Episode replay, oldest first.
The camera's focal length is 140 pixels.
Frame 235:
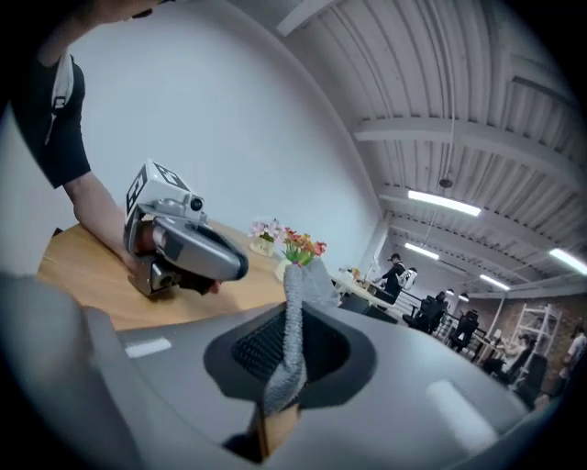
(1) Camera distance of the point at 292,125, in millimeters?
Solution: Relative to the camera, the point at 292,125 sits at a depth of 1372 millimeters.
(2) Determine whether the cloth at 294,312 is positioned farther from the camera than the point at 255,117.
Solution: no
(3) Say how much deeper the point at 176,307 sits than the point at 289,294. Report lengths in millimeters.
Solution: The depth gap between the point at 289,294 and the farther point at 176,307 is 47 millimeters.
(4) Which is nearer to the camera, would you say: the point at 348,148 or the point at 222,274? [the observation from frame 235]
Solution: Of the point at 348,148 and the point at 222,274, the camera is closer to the point at 222,274.
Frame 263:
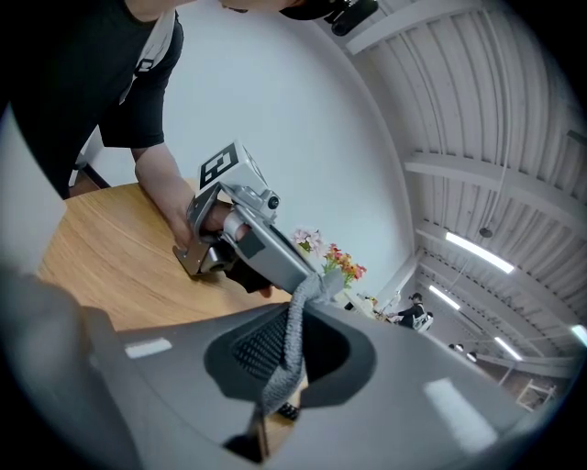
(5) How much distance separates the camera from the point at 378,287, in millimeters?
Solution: Looking through the camera, the point at 378,287 is about 3007 millimeters away.
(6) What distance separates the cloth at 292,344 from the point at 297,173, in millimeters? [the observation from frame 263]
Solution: The distance of the cloth at 292,344 from the point at 297,173 is about 1467 millimeters.
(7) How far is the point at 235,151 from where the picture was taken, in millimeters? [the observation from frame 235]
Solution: The camera is separated from the point at 235,151 by 1150 millimeters.
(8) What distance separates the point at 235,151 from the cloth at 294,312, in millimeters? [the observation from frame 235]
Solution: The direct distance between the point at 235,151 and the cloth at 294,312 works out to 1472 millimeters.
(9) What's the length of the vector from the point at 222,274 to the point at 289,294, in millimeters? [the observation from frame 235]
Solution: The Euclidean distance from the point at 222,274 to the point at 289,294 measures 105 millimeters.
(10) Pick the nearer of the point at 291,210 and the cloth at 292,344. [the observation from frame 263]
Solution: Between the point at 291,210 and the cloth at 292,344, the one closer to the camera is the cloth at 292,344.
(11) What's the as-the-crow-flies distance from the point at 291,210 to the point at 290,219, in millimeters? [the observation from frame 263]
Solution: distance from the point at 291,210 to the point at 290,219 is roughly 106 millimeters
